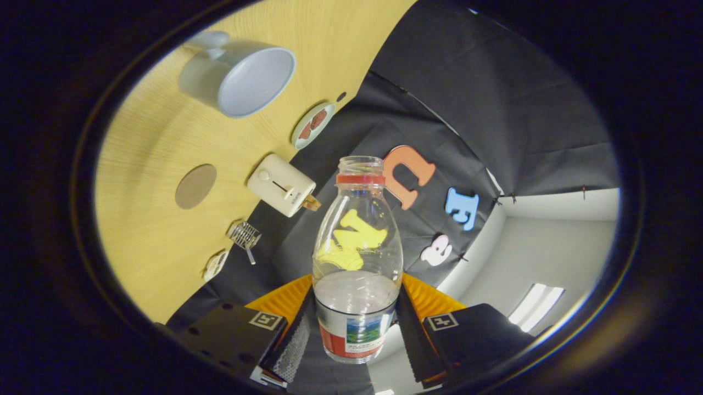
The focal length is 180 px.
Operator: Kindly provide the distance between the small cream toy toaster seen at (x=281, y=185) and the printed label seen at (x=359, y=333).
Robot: 43.1 cm
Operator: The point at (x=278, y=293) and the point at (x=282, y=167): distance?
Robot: 42.0 cm
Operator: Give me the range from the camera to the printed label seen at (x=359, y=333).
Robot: 9.4 cm
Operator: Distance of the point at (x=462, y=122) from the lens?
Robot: 81.8 cm
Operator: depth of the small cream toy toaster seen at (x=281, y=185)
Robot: 44.2 cm
